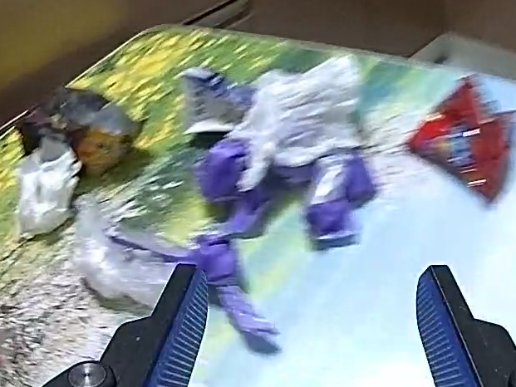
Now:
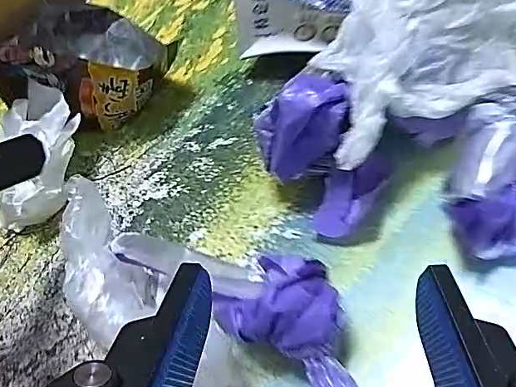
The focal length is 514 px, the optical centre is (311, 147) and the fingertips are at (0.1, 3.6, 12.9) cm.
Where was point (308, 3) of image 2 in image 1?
[229, 100]
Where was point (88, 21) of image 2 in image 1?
[88, 102]
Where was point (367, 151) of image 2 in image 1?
[256, 181]
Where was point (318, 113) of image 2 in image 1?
[230, 161]
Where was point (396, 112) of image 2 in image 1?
[275, 162]
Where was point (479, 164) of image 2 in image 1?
[316, 188]
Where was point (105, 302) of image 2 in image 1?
[104, 264]
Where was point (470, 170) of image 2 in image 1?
[313, 193]
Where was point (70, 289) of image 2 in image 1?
[75, 263]
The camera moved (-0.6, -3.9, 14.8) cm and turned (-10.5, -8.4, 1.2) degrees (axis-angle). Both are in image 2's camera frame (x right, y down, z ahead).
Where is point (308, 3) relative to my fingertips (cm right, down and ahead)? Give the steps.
In image 1: (229, 100)
Lens distortion: small
Corrected for the turn = (229, 100) rotated by (10.5, 8.4, -1.2) degrees = (302, 4)
Disparity in x = 302 - 308 = -6 px, too small to triangulate
Depth by eye ~ 23.8 cm
Right of the camera = (x - centre x) * depth / focal length = (308 - 311) * 23.8 / 514 = -0.1 cm
Down from the camera = (y - centre y) * depth / focal length = (3 - 147) * 23.8 / 514 = -6.7 cm
Offset = (right, down, depth) - fingertips = (-0.1, -6.7, 23.8) - (0.1, 3.6, 12.9) = (-0.2, -10.3, 10.9) cm
Between the fingers? no
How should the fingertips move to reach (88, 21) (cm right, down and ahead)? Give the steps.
In image 1: (88, 102)
Lens distortion: significant, but it mostly cancels in the depth
Corrected for the turn = (88, 102) rotated by (10.5, 8.4, -1.2) degrees = (166, 13)
Disparity in x = 166 - 88 = 78 px
Pixels from centre = 166 - 311 = -145 px
Depth = (focal length * move right - pixels from centre * move ahead) / disparity = (514 * (-0.6) - (-145) * 14.8) / 78 = (-308.4 - (-2146)) / 78 = 1837.6 / 78 = 23.6 cm
Right of the camera ~ -11.2 cm
Down from the camera ~ -6.4 cm
Offset = (right, down, depth) - fingertips = (-11.2, -6.4, 23.6) - (0.1, 3.6, 12.9) = (-11.3, -10.0, 10.7) cm
Between the fingers? no
